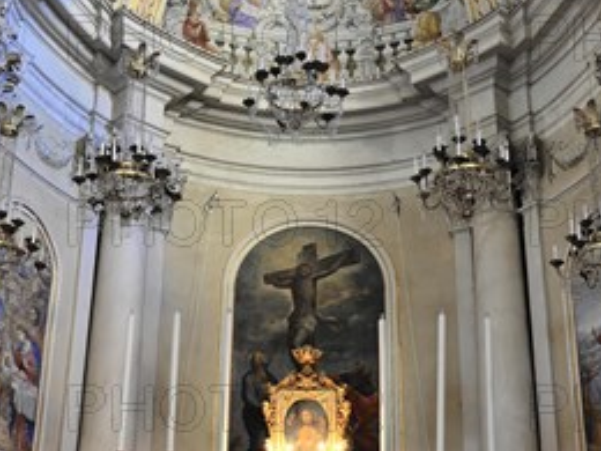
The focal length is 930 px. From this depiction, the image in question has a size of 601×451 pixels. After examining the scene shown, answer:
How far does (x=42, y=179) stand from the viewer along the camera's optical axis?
11.0 metres

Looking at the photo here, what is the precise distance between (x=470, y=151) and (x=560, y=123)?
323 centimetres

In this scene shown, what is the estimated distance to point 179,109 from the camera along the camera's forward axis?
13332mm

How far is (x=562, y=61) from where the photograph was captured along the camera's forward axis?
38.6ft

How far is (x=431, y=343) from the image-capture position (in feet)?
40.5

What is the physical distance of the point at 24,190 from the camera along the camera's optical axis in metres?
10.7

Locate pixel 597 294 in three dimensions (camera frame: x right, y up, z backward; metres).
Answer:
(3.28, -0.77, -10.32)

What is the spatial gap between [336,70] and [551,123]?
3.53 meters

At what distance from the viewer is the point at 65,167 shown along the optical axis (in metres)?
11.5

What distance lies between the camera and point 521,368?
10996mm

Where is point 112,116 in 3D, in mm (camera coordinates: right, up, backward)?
(-2510, 1438, -12530)

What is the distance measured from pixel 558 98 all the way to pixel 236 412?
567cm

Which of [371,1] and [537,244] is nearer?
[537,244]

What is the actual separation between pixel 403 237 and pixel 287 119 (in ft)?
13.4

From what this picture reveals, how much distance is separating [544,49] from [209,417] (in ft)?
20.9

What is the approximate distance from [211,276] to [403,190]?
2.99 meters

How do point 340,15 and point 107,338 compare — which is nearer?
point 107,338

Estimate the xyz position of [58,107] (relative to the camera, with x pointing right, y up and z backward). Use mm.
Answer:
(-2985, 1448, -11627)

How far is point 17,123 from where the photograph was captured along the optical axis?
399 inches

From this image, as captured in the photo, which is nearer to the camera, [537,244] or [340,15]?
[537,244]

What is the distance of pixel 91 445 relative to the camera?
1059cm
